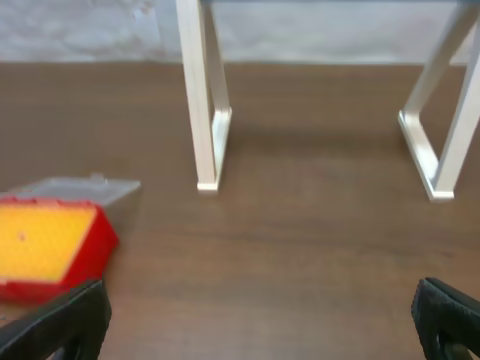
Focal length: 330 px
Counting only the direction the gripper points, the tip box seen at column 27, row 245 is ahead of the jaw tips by 16 cm.
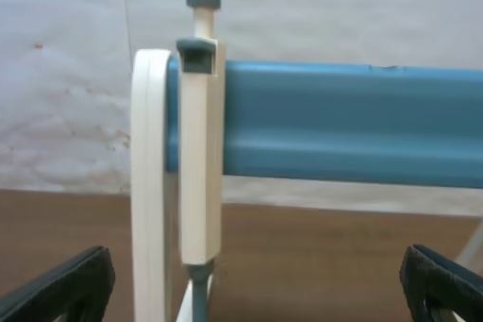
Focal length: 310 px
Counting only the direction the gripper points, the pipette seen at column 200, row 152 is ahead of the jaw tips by 8 cm.
